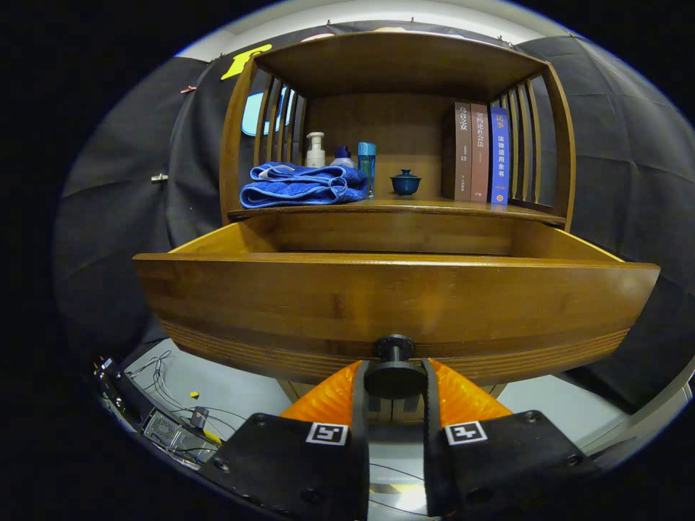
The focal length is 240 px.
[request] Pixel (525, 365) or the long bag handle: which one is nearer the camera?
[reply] There isn't a long bag handle in this view.
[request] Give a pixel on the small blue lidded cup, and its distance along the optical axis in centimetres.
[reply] (405, 181), 48.6 centimeters
